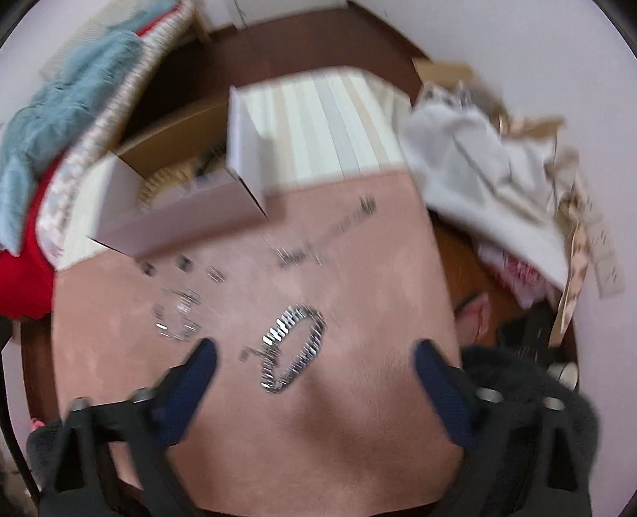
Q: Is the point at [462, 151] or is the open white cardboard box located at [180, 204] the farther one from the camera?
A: The point at [462, 151] is further away.
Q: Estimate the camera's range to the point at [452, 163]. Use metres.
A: It's about 0.569m away.
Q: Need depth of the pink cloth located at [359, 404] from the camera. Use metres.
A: 0.183m from the camera.
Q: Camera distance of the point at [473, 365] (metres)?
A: About 0.289m from the camera.
